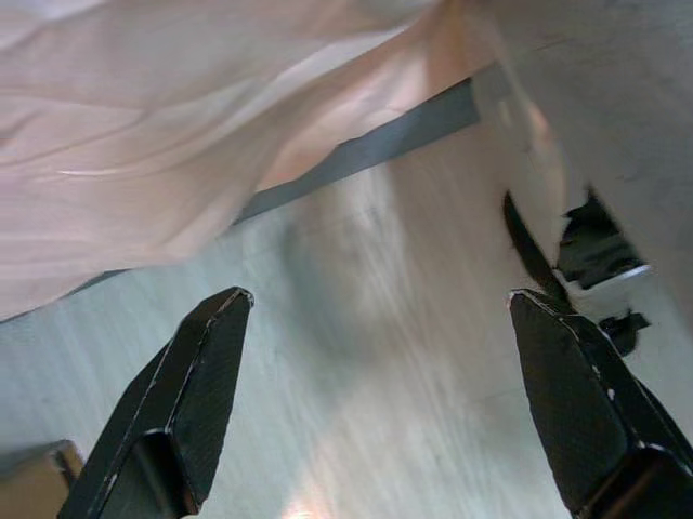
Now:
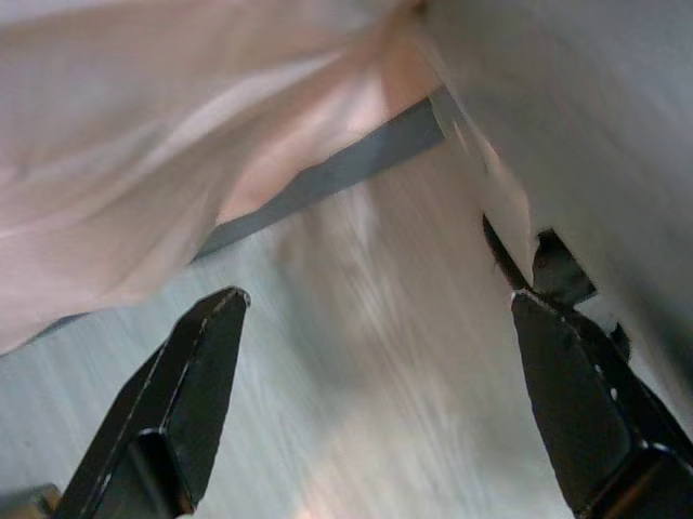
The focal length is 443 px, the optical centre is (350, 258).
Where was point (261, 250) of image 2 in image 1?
[282, 224]
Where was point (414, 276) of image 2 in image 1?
[430, 257]
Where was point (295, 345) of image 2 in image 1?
[310, 318]
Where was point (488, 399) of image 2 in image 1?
[496, 379]
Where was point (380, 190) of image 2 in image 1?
[402, 171]
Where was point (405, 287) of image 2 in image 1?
[421, 267]
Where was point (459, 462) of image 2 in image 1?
[464, 438]
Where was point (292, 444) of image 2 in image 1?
[303, 414]
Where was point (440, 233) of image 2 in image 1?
[458, 216]
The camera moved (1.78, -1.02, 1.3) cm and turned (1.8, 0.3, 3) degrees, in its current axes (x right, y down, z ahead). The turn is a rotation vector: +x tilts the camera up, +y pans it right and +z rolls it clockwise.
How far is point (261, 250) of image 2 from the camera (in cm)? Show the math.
Same point in image 1: (282, 224)
Lens distortion: small
Without the rotation = (282, 224) rotated by (-1.8, -0.3, -3) degrees = (278, 242)
Parallax in x = 278 - 261 = 17 px
Pixels from centre = 278 - 350 = -72 px
Depth = (focal length * move right - pixels from centre * move ahead) / parallax = (443 * 1.78 - (-72) * 1.3) / 17 = (788.54 - (-93.6)) / 17 = 882.14 / 17 = 51.9 cm
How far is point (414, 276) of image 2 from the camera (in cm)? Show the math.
Same point in image 1: (430, 257)
Lens distortion: small
Without the rotation = (430, 257) rotated by (-1.8, -0.3, -3) degrees = (428, 267)
Parallax in x = 428 - 414 = 14 px
Pixels from centre = 428 - 350 = 78 px
Depth = (focal length * move right - pixels from centre * move ahead) / parallax = (443 * 1.78 - 78 * 1.3) / 14 = (788.54 - 101.4) / 14 = 687.14 / 14 = 49.1 cm
